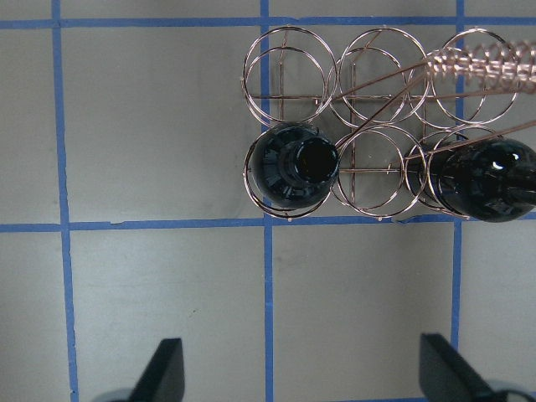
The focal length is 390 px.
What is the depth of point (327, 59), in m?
0.46
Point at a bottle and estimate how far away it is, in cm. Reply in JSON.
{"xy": [295, 161], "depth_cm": 21.7}
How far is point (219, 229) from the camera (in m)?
0.47
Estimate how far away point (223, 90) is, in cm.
46.1
